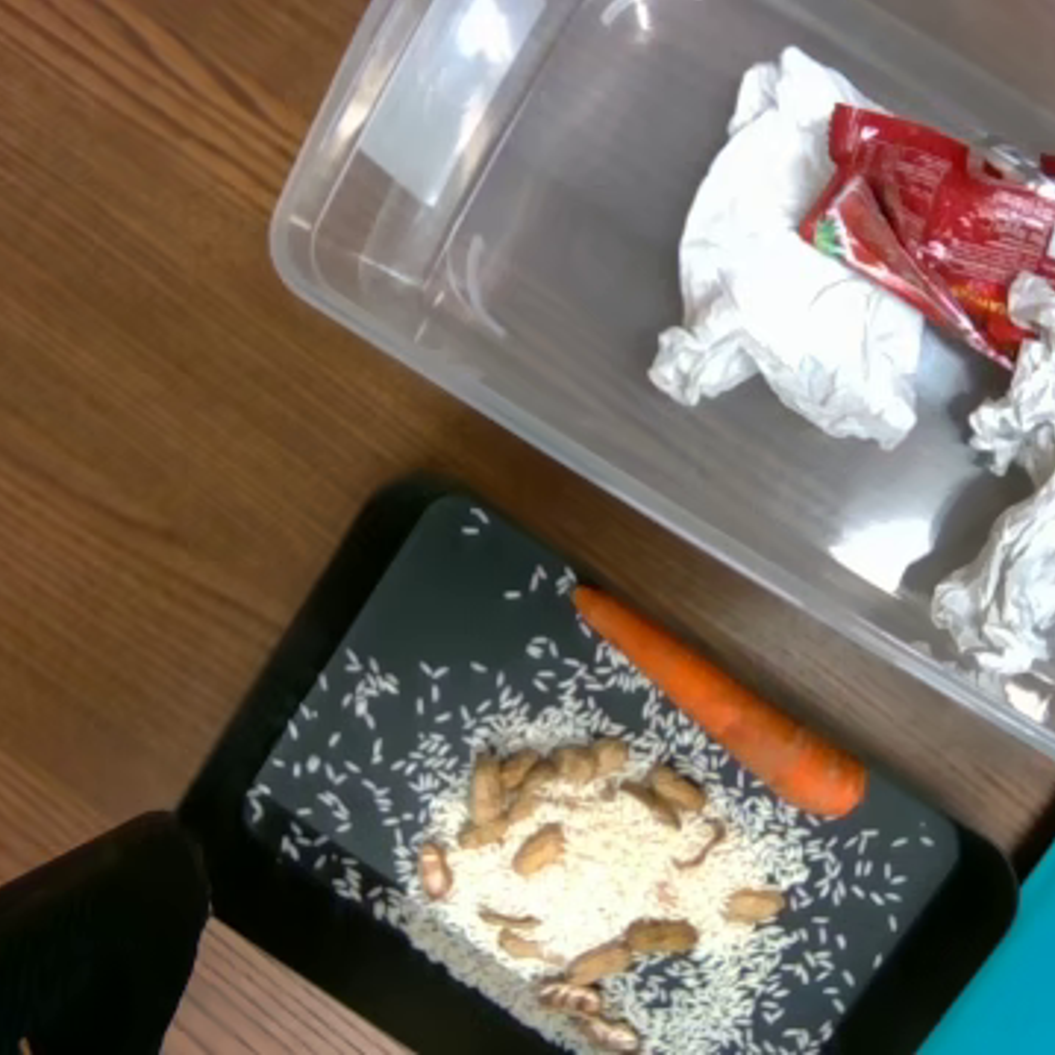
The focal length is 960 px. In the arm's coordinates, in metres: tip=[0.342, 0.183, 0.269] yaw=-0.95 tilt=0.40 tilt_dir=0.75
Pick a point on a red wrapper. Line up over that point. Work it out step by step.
Red wrapper: pixel (947, 215)
Spot straight below the gripper: (696, 578)
Offset right in the picture: about 0.081 m
Offset up in the picture: about 0.125 m
Picture right, in the arm's axes = (cos(yaw), sin(yaw)) = (cos(-0.95), sin(-0.95)) = (0.582, -0.813)
Picture up, in the arm's axes = (-sin(yaw), cos(yaw)) = (0.813, 0.582)
Move = offset right * picture right + offset up * picture up = 0.081 * (0.582, -0.813) + 0.125 * (0.813, 0.582) = (0.149, 0.007) m
Target = tip + move = (0.342, 0.183) + (0.149, 0.007) = (0.491, 0.190) m
Length of the move = sqrt(0.149^2 + 0.007^2) = 0.149 m
Lined up already (within 0.02 m)? 0.149 >= 0.02, so no
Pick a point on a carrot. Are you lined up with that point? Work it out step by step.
Carrot: pixel (797, 762)
Spot straight below the gripper: (696, 578)
Offset right in the picture: about 0.038 m
Offset up in the picture: about -0.063 m
Picture right, in the arm's axes = (cos(yaw), sin(yaw)) = (cos(-0.95), sin(-0.95)) = (0.582, -0.813)
Picture up, in the arm's axes = (-sin(yaw), cos(yaw)) = (0.813, 0.582)
Move = offset right * picture right + offset up * picture up = 0.038 * (0.582, -0.813) + (-0.063) * (0.813, 0.582) = (-0.029, -0.068) m
Target = tip + move = (0.342, 0.183) + (-0.029, -0.068) = (0.313, 0.115) m
Length of the move = sqrt((-0.029)^2 + (-0.068)^2) = 0.074 m
Lined up (within 0.02 m)? 0.074 >= 0.02, so no
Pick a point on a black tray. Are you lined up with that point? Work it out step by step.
Black tray: pixel (433, 565)
Spot straight below the gripper: (696, 578)
Offset right in the picture: about -0.103 m
Offset up in the picture: about 0.004 m
Picture right, in the arm's axes = (cos(yaw), sin(yaw)) = (cos(-0.95), sin(-0.95)) = (0.582, -0.813)
Picture up, in the arm's axes = (-sin(yaw), cos(yaw)) = (0.813, 0.582)
Move = offset right * picture right + offset up * picture up = -0.103 * (0.582, -0.813) + 0.004 * (0.813, 0.582) = (-0.057, 0.086) m
Target = tip + move = (0.342, 0.183) + (-0.057, 0.086) = (0.285, 0.269) m
Length of the move = sqrt((-0.057)^2 + 0.086^2) = 0.103 m
Lined up (within 0.02 m)? 0.103 >= 0.02, so no
